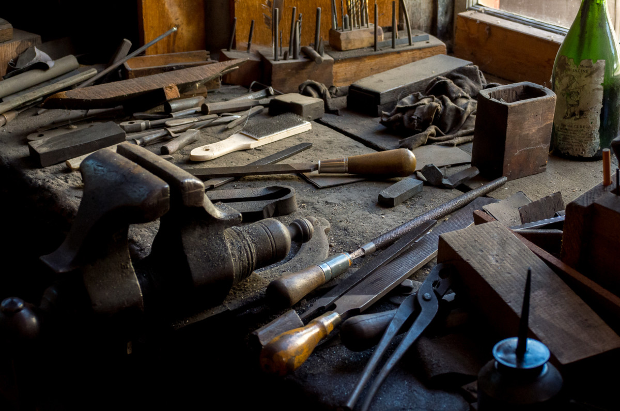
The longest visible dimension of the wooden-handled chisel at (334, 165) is 0.29 meters.
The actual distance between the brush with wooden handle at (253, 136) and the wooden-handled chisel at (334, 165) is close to 0.16 meters.
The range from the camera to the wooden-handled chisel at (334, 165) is 1.06 meters.
